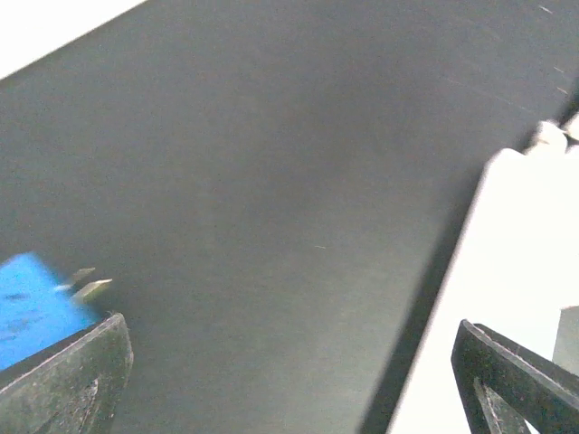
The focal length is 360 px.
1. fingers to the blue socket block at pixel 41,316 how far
About 16.0 cm
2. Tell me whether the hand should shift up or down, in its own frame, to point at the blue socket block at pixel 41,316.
Down
